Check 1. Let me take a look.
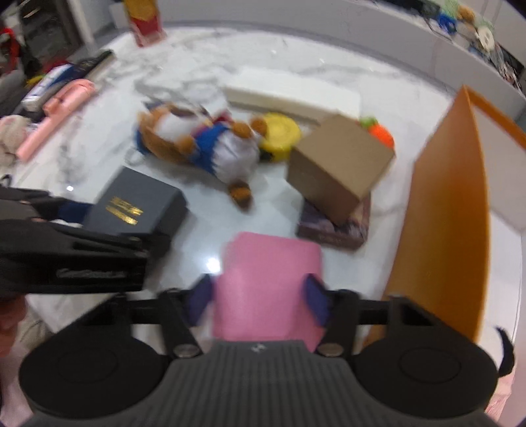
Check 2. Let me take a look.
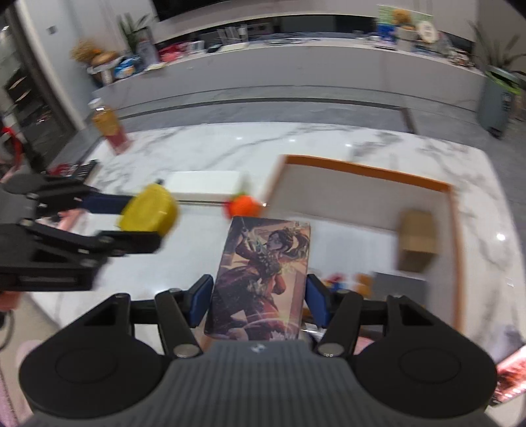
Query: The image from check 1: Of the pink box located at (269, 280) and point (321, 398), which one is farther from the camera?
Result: The farther one is the pink box located at (269, 280).
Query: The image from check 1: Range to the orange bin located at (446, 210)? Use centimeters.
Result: Close to 12.8 cm.
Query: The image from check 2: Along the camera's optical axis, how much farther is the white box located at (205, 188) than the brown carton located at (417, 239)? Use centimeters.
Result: Around 16.4 cm, I think.
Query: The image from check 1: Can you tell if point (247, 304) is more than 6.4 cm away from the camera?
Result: yes
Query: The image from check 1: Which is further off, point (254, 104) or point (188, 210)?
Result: Point (254, 104), I'd say.
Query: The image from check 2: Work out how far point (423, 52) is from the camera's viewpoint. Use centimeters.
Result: I'd estimate 106.7 cm.
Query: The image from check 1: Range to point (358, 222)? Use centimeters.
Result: Approximately 18.5 cm.
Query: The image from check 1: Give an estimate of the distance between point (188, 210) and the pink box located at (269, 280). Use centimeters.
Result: Somewhere around 9.8 cm.
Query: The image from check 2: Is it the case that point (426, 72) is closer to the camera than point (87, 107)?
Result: yes
